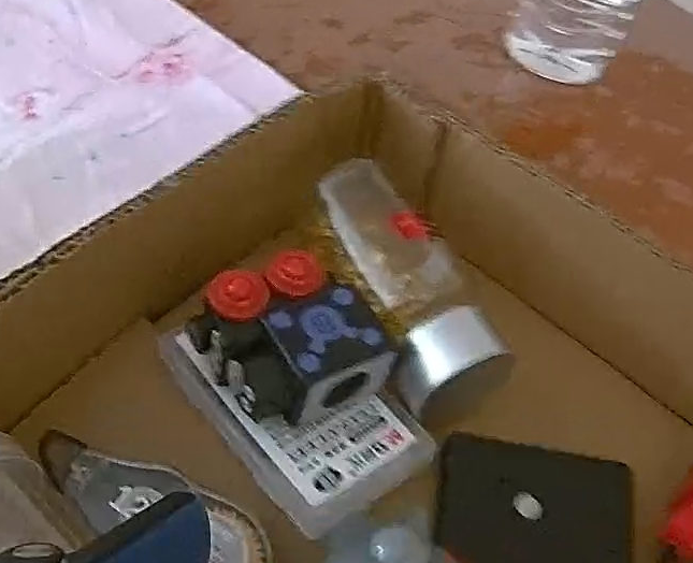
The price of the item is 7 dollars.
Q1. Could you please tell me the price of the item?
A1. The item costs 7 dollars.

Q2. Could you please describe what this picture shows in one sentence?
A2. An open cardboard box holds a mix of small items, including a dark cube-like object with two red round parts on top of a clear plastic case, a silvery cylinder and a flat black square object.

Q3. closest to cam between pixel 578,82 and the shallow brown cardboard box near 582,217? Reply in plain English.
A3. The nearer one is the shallow brown cardboard box near 582,217.

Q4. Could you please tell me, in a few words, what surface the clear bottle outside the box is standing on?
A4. A reddish-brown surface

Q5. I want to know how far pixel 25,523 is from the shallow brown cardboard box near 582,217. I need it in inches. No need to be exact. Reply in plain English.
A5. Looks like 8 in.

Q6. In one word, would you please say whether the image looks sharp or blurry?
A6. Blurry

